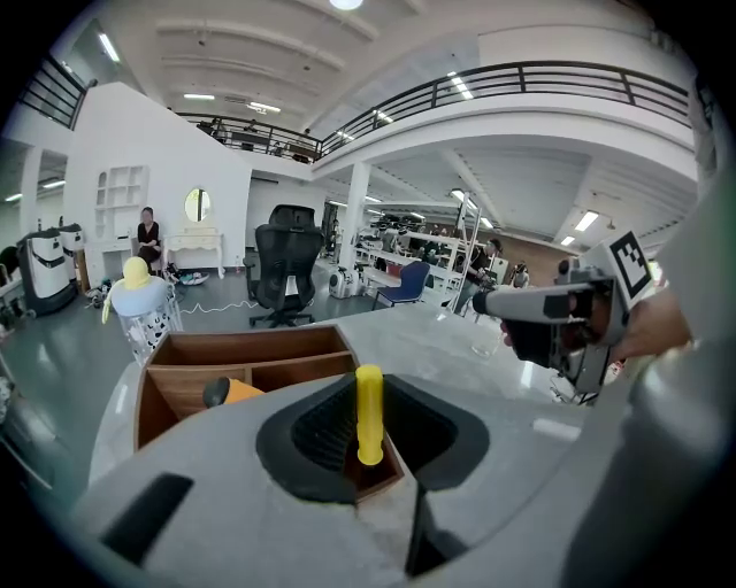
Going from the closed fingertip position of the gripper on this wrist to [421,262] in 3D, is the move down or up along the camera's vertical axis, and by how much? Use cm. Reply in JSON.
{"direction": "up", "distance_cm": 36.6}

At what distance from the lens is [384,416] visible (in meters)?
0.10

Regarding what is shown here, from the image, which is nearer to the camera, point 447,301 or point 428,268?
point 428,268

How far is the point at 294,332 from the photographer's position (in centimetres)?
19.1

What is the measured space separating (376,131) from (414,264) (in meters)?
2.46

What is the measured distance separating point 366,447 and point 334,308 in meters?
2.33

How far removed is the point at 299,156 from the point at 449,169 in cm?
430.7

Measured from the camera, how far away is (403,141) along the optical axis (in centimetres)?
209.8

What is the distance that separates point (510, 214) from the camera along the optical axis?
3952mm

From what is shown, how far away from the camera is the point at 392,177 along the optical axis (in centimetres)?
388.0

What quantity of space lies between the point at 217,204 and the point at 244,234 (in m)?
0.75

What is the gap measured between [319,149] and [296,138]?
82.8 cm

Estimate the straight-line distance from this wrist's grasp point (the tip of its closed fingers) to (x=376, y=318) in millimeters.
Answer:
542

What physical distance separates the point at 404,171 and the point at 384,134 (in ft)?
4.62

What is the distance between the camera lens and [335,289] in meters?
2.58

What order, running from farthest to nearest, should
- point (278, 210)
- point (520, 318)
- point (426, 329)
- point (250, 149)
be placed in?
point (250, 149) > point (278, 210) > point (426, 329) > point (520, 318)

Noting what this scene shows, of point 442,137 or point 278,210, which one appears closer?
point 278,210

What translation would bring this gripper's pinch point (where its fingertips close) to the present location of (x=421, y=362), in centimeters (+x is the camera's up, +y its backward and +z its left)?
(-14.8, -33.2, -14.0)

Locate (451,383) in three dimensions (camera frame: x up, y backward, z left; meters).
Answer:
(-0.234, -0.375, -0.208)

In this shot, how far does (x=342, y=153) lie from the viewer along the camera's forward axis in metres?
3.21

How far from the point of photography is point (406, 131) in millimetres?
2015

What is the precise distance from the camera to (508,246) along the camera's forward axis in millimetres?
4827

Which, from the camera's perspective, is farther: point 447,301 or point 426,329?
point 447,301

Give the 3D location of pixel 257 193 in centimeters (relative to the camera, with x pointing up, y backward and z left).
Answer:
(281.8, -424.6, 325.0)

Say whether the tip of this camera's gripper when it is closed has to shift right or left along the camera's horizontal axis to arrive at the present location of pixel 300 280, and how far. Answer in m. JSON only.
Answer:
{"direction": "left", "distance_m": 0.569}

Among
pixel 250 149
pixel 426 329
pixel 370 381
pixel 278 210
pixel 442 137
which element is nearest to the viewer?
pixel 370 381

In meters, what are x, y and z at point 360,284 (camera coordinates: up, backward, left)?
(0.074, -2.801, 0.111)
